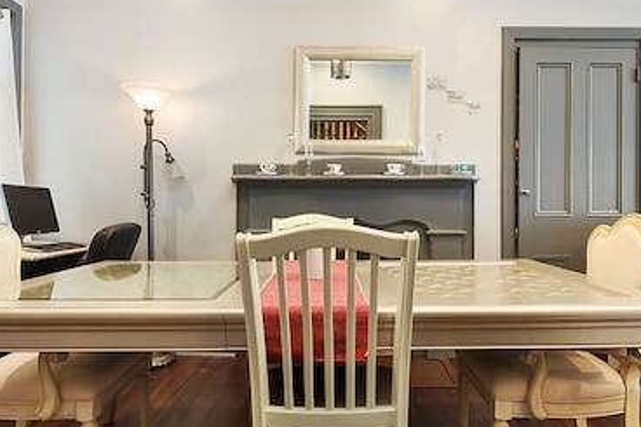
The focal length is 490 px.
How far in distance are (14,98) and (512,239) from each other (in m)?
3.60

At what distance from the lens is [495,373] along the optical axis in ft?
5.33

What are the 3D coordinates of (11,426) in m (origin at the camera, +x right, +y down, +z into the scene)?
(-1.40, 0.96, 2.32)

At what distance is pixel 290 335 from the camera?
122 cm

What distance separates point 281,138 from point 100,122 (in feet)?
4.31

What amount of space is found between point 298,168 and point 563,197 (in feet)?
6.32

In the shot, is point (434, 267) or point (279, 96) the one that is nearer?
point (434, 267)

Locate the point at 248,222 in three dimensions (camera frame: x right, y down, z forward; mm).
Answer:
(-500, 52, 3440)

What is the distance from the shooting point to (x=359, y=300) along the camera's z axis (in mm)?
1383

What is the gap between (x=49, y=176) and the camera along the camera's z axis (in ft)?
11.6

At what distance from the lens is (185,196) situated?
3559mm

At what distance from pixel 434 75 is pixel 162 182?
2109 mm

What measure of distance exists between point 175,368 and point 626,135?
3485 millimetres

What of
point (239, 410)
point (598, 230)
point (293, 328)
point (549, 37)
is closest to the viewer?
point (293, 328)

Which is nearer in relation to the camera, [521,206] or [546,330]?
[546,330]

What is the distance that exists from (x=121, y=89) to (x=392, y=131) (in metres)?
1.98

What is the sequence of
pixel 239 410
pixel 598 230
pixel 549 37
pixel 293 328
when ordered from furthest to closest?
pixel 549 37 > pixel 239 410 > pixel 598 230 > pixel 293 328

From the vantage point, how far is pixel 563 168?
11.5 feet

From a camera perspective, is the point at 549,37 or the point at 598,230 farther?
the point at 549,37

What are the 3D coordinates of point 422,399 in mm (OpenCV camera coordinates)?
(524, 946, 2578)

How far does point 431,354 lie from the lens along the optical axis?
3.33m

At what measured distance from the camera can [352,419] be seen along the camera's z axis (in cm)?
125

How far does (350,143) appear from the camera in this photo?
351 centimetres
